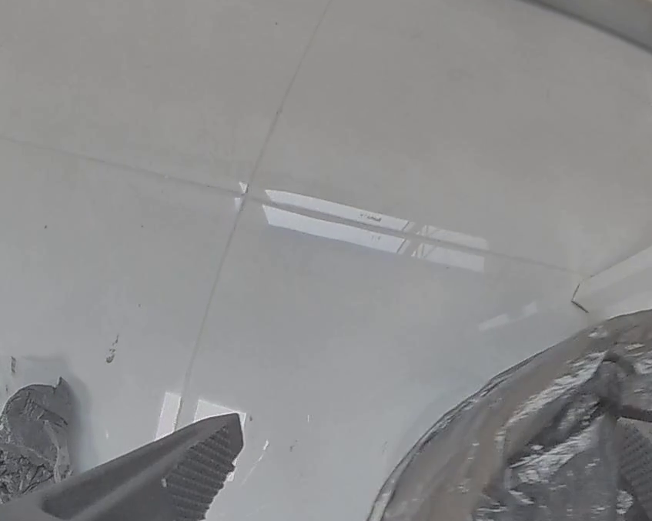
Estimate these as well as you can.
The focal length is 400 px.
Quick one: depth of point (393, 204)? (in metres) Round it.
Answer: 0.40 m
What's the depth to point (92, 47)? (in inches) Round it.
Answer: 19 in
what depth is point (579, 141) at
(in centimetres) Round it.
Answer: 42 cm
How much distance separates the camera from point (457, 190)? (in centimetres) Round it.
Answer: 41 cm
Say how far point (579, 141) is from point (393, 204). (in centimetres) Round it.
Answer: 27 cm
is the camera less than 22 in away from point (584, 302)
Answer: yes
